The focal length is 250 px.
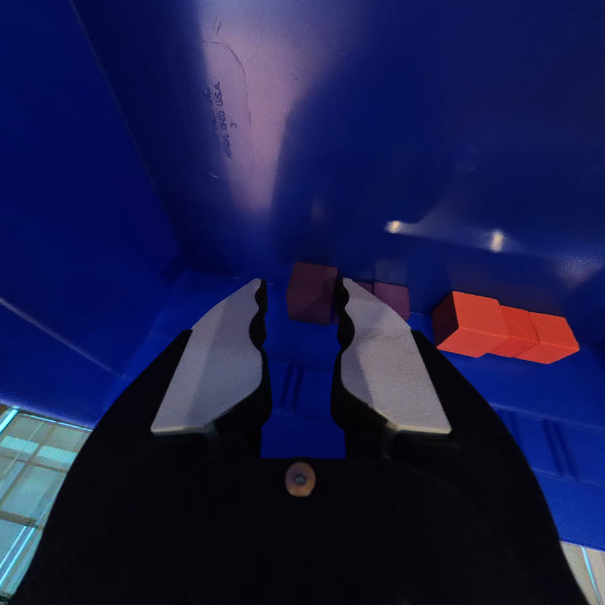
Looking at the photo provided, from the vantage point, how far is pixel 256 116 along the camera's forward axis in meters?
0.09

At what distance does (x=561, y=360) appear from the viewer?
15.0cm

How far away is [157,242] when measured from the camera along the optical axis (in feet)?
0.44

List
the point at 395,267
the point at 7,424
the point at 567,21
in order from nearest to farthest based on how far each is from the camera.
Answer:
the point at 567,21 < the point at 395,267 < the point at 7,424

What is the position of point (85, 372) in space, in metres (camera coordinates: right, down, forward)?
(-0.097, 0.031, 0.113)

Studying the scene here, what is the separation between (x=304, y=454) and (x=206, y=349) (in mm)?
76

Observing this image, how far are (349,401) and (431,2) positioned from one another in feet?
0.34

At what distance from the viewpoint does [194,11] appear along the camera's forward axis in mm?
74

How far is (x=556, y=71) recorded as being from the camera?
2.74 inches

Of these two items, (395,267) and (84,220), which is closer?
(84,220)

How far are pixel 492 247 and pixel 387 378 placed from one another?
89 mm

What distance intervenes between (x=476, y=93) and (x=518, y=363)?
0.471 feet

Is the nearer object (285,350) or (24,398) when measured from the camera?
(24,398)

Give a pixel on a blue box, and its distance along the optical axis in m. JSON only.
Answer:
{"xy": [98, 196], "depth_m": 0.099}

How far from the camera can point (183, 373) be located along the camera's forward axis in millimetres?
75

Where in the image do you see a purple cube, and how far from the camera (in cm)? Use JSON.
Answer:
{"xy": [309, 296], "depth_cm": 13.2}

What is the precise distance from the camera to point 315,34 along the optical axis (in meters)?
0.07

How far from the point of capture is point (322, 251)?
138 mm

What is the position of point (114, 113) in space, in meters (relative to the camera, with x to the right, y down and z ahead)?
(-0.072, -0.073, 0.097)
